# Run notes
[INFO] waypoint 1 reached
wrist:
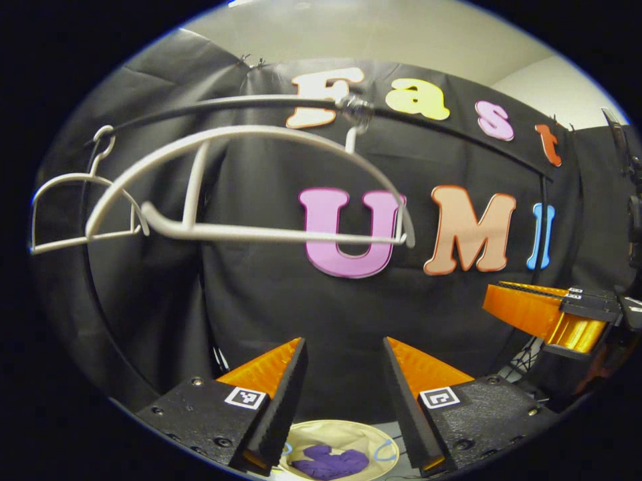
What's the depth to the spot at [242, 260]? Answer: 377 mm
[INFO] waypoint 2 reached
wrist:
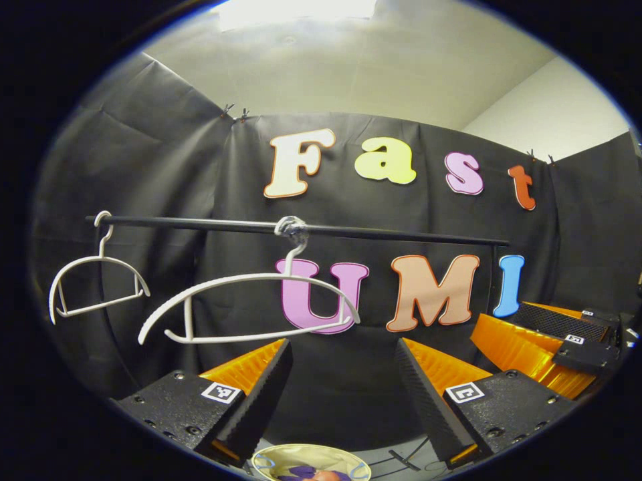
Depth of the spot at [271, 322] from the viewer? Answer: 393 mm
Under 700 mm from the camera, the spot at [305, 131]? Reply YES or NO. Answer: YES
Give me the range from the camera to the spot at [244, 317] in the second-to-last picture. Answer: 392 mm
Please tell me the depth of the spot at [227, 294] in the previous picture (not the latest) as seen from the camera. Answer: 395 mm
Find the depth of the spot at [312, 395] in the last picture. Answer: 350 mm
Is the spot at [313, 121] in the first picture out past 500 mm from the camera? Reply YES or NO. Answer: NO
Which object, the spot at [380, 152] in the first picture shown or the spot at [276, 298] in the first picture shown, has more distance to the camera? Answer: The spot at [276, 298] in the first picture shown
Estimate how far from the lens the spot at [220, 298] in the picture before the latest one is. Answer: 400 mm
